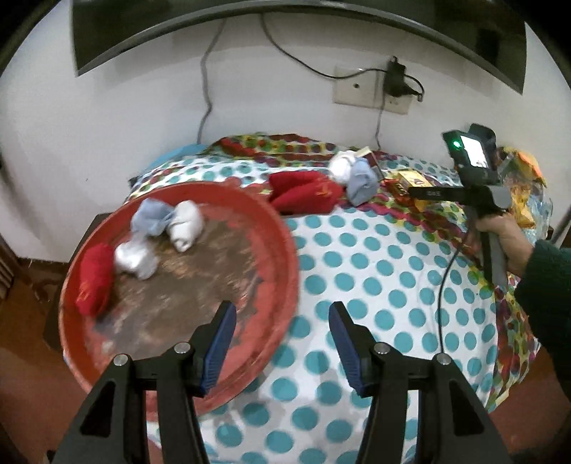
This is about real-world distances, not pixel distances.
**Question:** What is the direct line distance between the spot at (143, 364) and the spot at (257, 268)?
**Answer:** 19.0 centimetres

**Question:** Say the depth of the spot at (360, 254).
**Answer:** 26.4 centimetres

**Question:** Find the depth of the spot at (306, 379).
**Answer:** 17.3 centimetres

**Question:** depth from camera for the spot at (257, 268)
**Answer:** 25.3 centimetres

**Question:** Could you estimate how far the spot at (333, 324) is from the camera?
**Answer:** 11.0 centimetres

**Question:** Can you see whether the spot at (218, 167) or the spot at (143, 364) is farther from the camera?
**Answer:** the spot at (218, 167)

